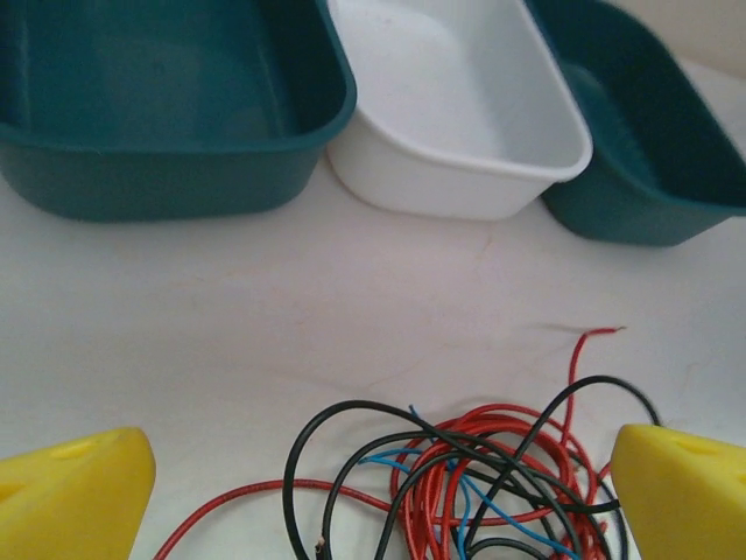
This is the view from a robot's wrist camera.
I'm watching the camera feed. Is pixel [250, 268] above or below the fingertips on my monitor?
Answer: In the 2D image, pixel [250, 268] is above the fingertips.
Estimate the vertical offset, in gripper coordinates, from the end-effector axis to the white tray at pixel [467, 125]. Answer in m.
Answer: You'd move 0.026 m up.
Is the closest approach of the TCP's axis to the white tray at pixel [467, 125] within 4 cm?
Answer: No
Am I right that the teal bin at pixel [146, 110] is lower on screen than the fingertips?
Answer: No.
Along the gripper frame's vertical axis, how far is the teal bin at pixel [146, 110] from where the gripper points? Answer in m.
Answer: Shift 0.048 m up.
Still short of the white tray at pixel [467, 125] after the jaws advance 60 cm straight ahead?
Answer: No
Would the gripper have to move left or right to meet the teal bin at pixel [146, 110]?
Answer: That's left.
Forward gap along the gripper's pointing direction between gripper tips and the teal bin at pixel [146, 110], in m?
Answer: 0.195 m or so.
